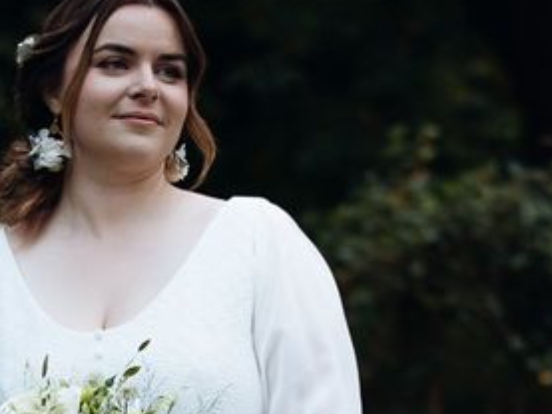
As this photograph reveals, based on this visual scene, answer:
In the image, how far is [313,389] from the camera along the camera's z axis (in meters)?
3.29

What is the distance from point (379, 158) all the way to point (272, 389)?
666 centimetres

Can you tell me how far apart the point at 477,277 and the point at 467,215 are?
0.29 meters

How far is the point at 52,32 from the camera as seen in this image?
345cm

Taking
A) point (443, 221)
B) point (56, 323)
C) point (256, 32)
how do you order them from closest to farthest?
point (56, 323)
point (443, 221)
point (256, 32)

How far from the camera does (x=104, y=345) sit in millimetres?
3269

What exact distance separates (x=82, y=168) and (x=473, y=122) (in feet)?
26.1

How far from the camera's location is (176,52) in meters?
3.38

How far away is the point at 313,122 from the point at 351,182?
1.69 feet

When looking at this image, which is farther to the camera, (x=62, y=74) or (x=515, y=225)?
(x=515, y=225)

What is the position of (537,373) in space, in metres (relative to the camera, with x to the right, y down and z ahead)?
(1.04, 0.66, 7.39)

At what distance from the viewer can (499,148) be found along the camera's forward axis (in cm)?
1136

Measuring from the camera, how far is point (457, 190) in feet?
24.0

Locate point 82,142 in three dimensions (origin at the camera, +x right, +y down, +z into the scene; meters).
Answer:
(-0.37, -0.12, 3.42)

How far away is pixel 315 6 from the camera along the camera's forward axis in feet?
34.3

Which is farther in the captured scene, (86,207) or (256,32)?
(256,32)

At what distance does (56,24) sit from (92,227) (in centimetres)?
40

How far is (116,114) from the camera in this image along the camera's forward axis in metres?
3.34

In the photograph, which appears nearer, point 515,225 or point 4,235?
point 4,235

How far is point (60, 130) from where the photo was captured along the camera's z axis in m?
3.55

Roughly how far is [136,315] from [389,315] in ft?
13.8

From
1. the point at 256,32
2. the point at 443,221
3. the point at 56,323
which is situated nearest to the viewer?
the point at 56,323

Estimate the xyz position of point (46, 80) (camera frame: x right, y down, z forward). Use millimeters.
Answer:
(-444, -245, 3500)
